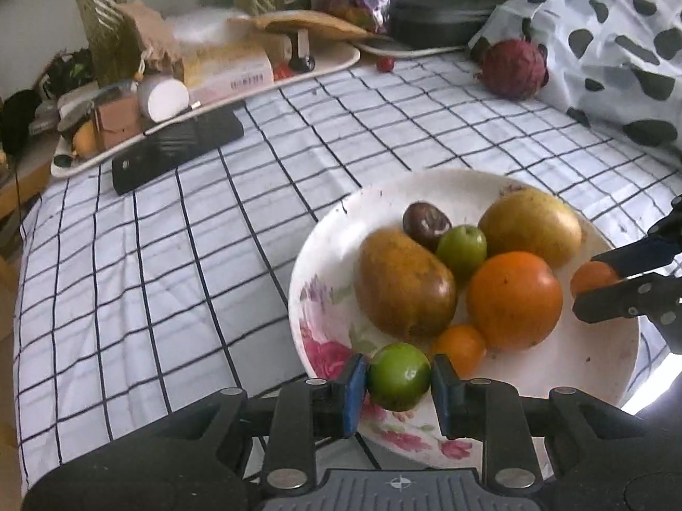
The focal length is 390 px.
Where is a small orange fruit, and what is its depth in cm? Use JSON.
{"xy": [461, 343], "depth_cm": 18.7}
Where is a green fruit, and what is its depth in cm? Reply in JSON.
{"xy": [398, 371], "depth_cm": 14.2}
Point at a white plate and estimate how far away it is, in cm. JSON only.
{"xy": [591, 359], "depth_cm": 20.2}
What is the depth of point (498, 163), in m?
0.333
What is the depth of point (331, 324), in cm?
21.4
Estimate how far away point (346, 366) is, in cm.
13.1
